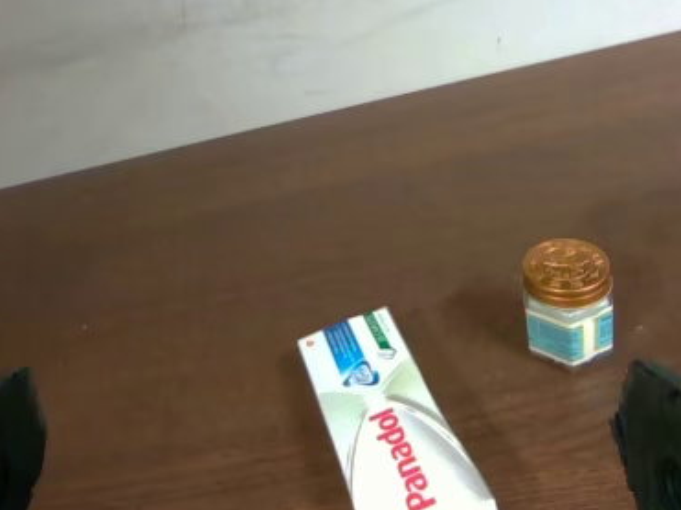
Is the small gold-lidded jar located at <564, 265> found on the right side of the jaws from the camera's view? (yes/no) yes
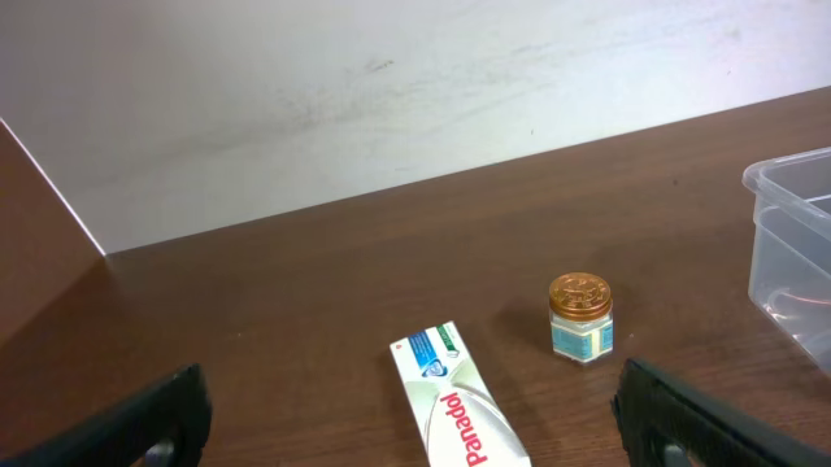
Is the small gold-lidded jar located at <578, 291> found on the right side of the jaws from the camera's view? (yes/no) yes
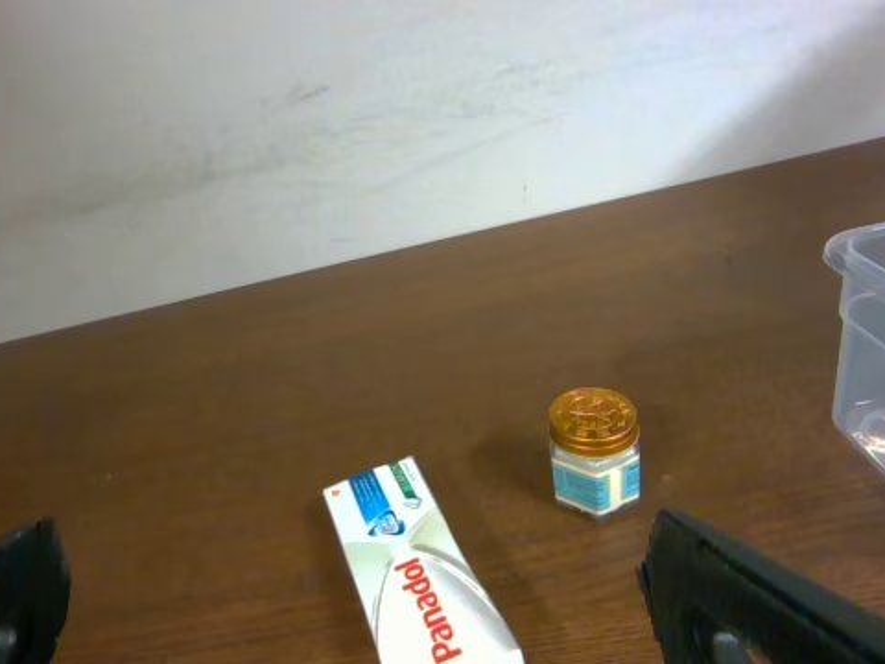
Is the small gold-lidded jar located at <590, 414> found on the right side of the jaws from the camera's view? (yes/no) yes
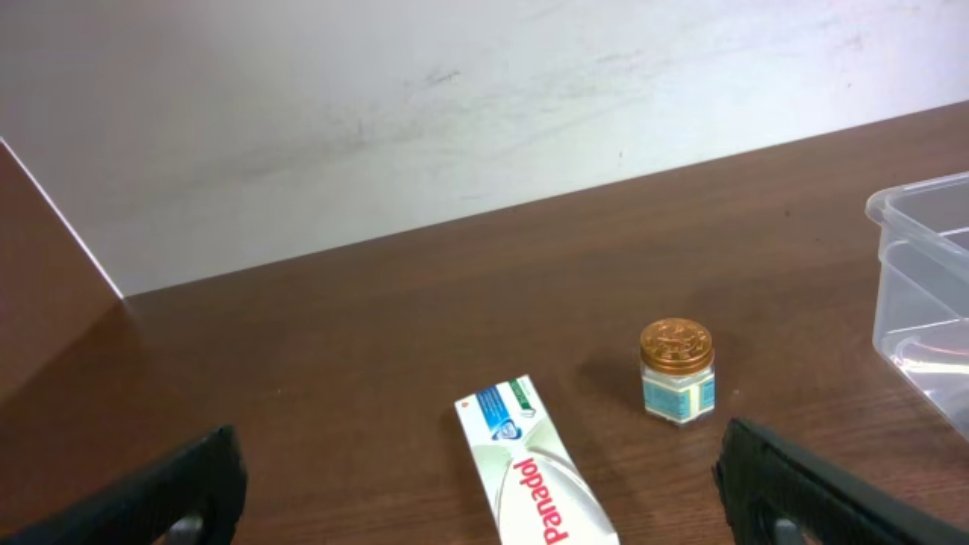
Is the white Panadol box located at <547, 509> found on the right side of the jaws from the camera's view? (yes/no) yes
